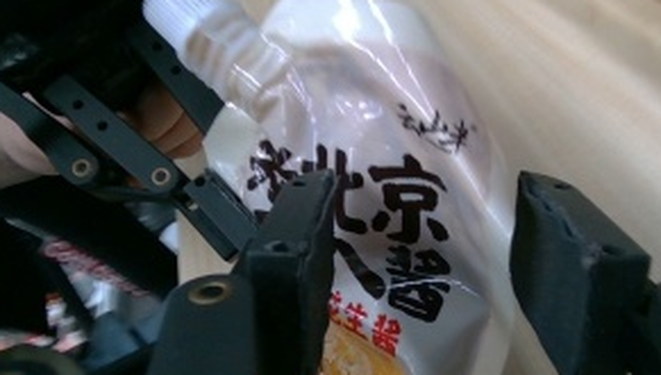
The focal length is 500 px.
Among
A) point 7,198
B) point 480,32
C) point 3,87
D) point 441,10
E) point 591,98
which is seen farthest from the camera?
point 7,198

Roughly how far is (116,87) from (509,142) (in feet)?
0.498

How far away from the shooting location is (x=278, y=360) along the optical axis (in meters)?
0.076

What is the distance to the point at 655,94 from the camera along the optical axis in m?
0.170

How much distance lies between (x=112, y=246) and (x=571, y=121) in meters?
0.495

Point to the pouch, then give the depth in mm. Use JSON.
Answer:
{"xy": [373, 182], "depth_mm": 116}

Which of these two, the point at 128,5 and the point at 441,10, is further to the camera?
the point at 441,10

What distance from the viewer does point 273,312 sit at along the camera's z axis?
74mm

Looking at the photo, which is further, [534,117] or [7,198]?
[7,198]

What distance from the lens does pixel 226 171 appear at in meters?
0.149

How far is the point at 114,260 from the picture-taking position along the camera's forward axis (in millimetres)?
559

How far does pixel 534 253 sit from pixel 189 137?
0.170 m

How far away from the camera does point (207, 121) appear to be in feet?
0.568

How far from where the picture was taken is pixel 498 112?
0.206 m

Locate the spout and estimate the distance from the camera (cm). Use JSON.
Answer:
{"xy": [196, 10], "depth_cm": 14.9}

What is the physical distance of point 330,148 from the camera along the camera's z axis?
0.403 ft

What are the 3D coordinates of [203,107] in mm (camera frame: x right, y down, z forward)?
(-43, -28, 174)

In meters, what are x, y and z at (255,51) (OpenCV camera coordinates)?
(-0.021, -0.040, 0.145)

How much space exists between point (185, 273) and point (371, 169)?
0.184 metres
